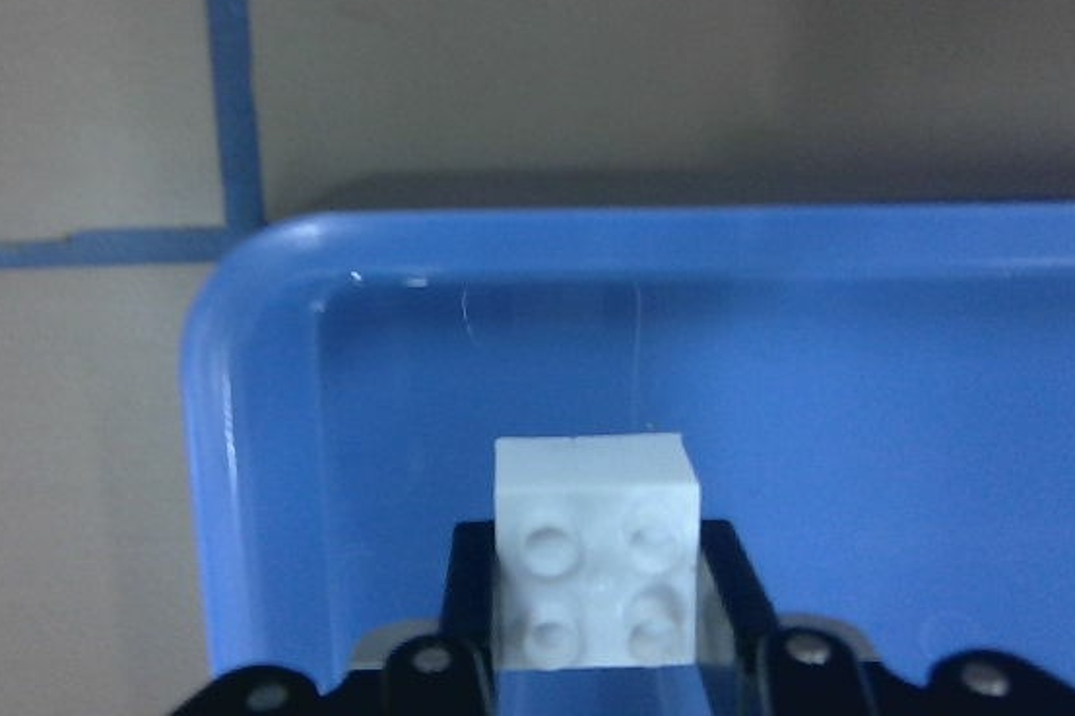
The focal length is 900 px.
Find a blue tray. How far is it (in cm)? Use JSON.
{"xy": [897, 385], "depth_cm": 23.4}
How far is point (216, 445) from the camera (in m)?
0.21
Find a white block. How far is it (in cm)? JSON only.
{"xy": [596, 513], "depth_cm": 14.1}
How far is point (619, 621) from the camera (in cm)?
14.3
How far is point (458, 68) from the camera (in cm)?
21.3
